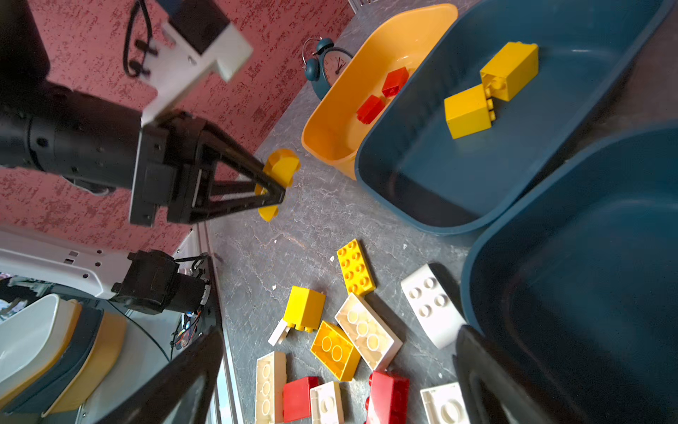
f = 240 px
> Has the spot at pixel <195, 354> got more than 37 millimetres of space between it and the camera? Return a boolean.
True
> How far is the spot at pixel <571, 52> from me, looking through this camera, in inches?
9.3 inches
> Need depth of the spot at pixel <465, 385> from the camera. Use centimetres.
8.3 centimetres
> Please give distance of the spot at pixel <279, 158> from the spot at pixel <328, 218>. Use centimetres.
17.7 centimetres
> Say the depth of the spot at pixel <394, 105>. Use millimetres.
278 millimetres
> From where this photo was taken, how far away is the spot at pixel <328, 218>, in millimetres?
366 millimetres
